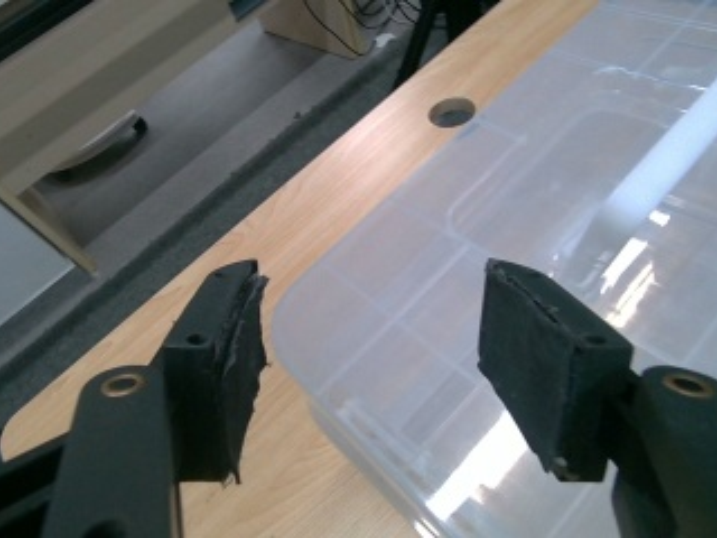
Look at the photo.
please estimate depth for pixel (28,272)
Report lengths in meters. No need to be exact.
approximately 1.28 meters
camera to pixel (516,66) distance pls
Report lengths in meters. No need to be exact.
approximately 0.55 meters
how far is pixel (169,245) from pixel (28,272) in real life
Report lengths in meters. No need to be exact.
approximately 0.39 meters
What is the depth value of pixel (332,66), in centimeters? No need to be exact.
approximately 175 centimeters
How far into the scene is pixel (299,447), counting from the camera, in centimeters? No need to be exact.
approximately 36 centimeters
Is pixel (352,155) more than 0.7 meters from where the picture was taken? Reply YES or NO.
NO
